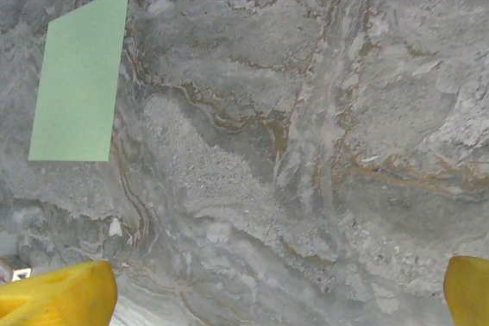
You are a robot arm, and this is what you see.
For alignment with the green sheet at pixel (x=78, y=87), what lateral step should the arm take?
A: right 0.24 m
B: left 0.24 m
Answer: B
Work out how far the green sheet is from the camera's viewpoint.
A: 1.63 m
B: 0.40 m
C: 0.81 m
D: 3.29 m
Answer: B
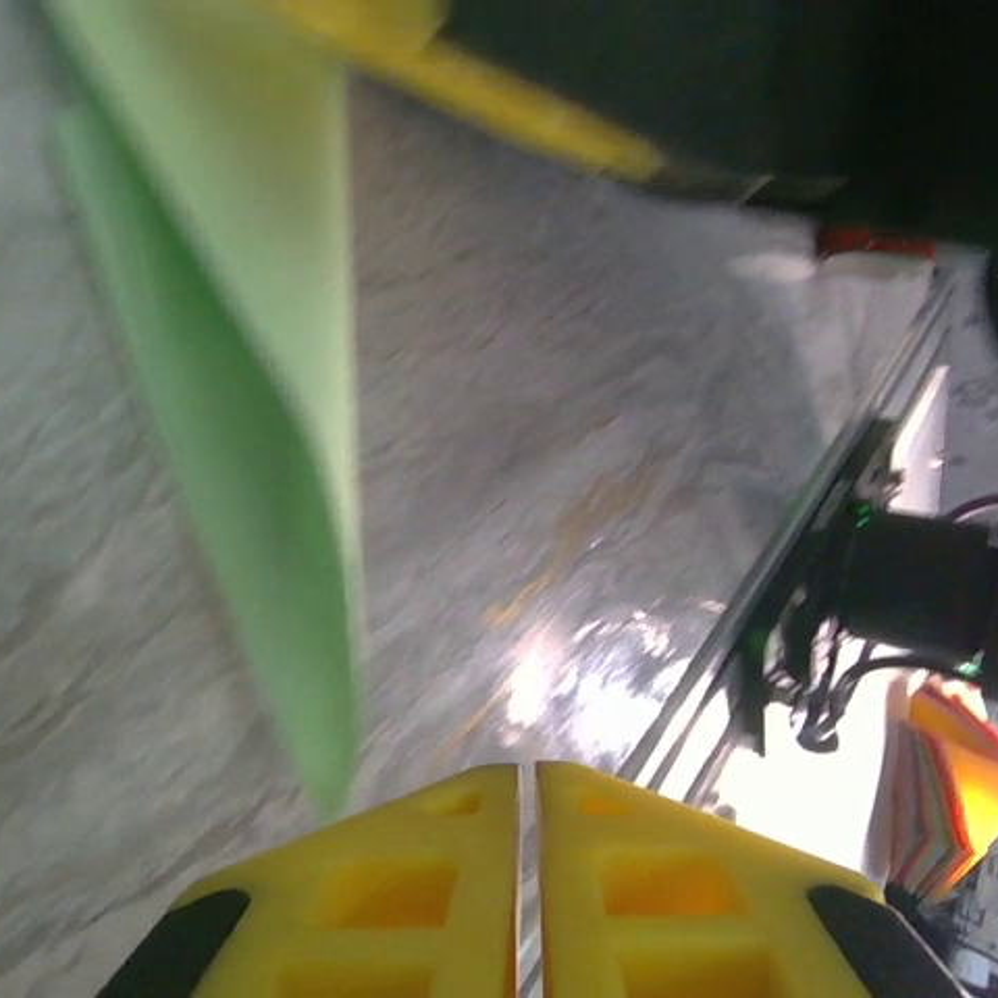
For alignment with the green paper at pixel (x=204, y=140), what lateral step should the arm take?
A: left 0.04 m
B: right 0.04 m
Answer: A
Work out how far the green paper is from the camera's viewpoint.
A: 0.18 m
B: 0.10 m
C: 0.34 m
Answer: B
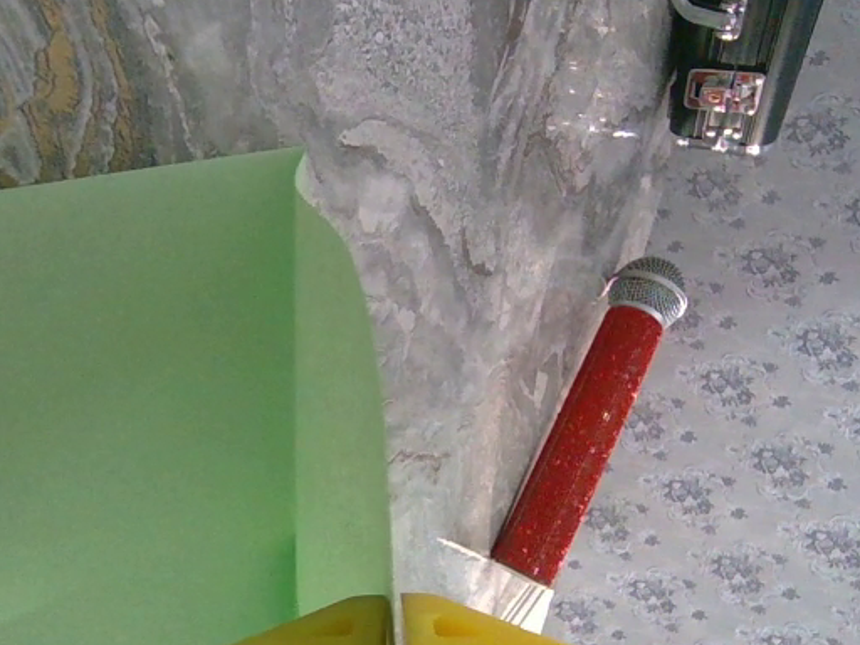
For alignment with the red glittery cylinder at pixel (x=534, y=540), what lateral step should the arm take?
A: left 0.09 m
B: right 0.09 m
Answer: B
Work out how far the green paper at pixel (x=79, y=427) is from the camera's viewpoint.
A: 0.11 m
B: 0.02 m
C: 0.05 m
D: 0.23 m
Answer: A
